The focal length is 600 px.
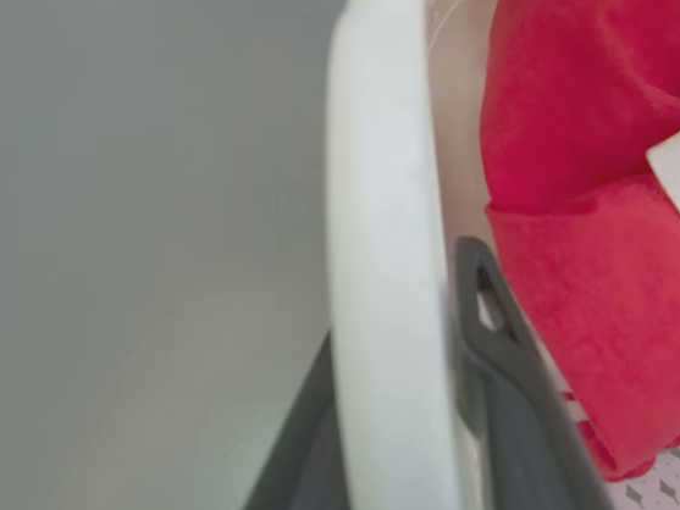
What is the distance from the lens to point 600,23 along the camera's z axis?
141mm

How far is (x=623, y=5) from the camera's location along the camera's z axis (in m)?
0.142

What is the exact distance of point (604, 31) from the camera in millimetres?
141

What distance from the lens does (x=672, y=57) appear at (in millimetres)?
141
